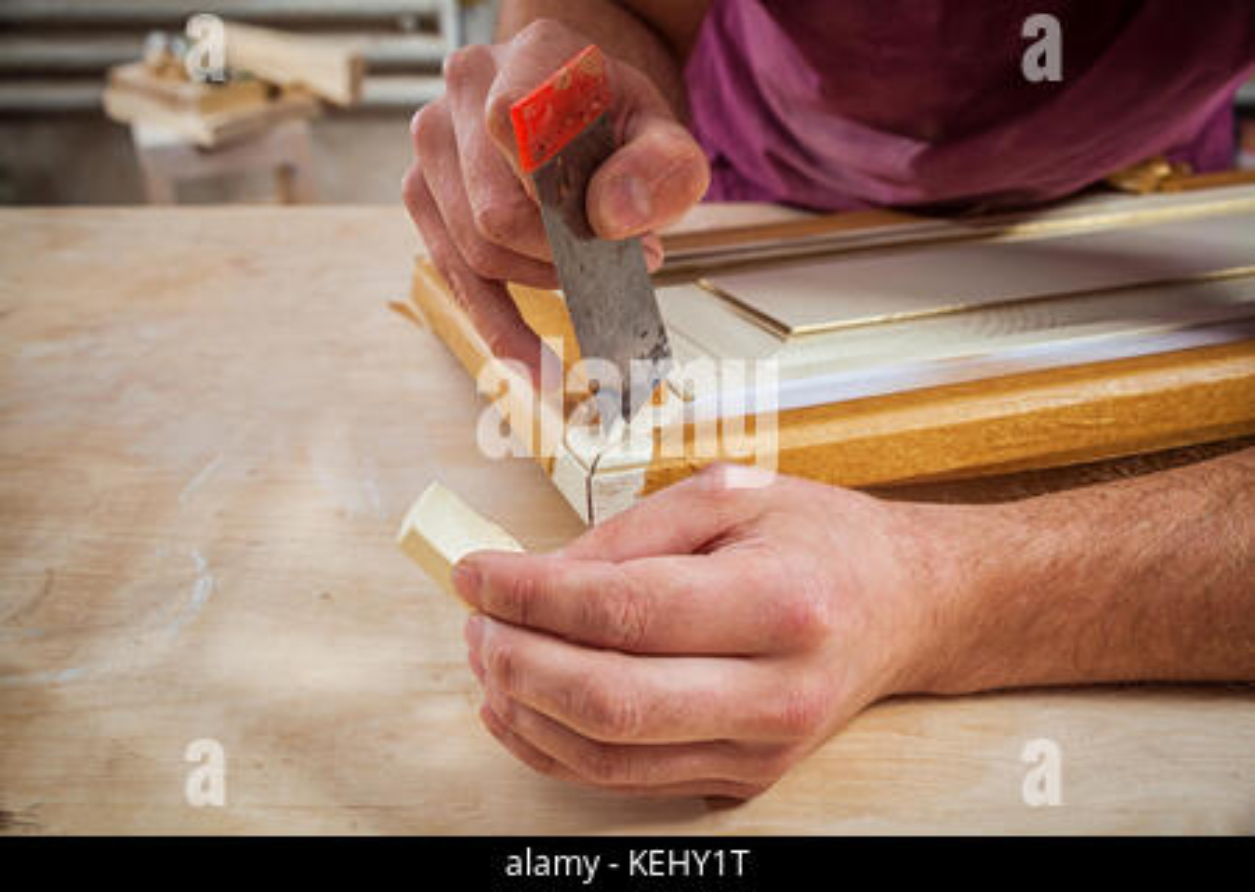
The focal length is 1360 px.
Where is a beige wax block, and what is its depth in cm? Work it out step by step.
Location: (447, 533)
Endpoints: (402, 528), (522, 547)
Span in pixels = √((522 - 402)² + (547 - 528)²) = 121 px
True span ≈ 3.6 cm
Depth = focal length · true span / span in pixels = 1360 · 3.6 / 121 = 40.5 cm
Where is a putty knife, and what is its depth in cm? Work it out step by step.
Location: (575, 249)
Endpoints: (553, 76), (634, 413)
Span in pixels = √((634 - 553)² + (413 - 76)²) = 347 px
True span ≈ 11.1 cm
Depth = focal length · true span / span in pixels = 1360 · 11.1 / 347 = 43.5 cm
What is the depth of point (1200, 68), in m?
0.63
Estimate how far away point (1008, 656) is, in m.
0.43
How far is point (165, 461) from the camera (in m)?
0.56
